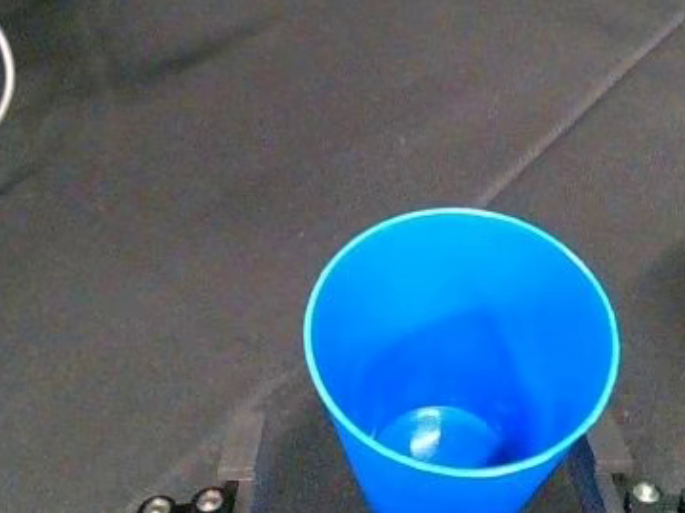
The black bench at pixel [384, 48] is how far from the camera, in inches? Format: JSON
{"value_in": 13.5}
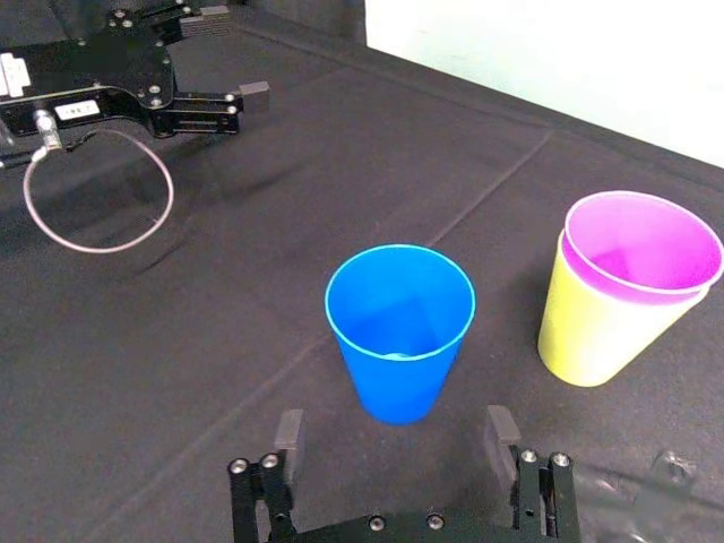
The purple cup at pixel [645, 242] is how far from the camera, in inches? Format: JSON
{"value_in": 8.7}
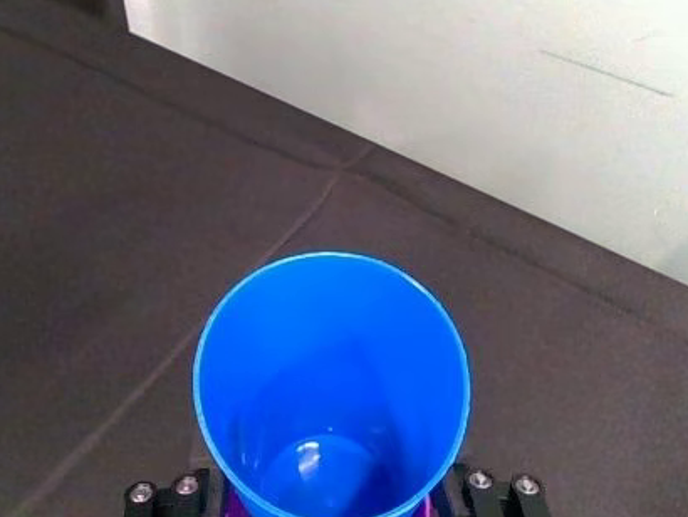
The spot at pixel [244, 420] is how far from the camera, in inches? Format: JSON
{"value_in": 7.1}
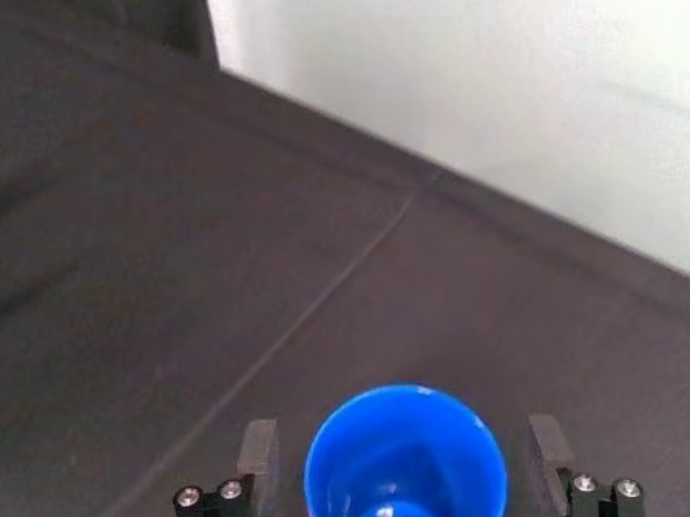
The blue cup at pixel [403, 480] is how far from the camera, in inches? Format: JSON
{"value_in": 9.8}
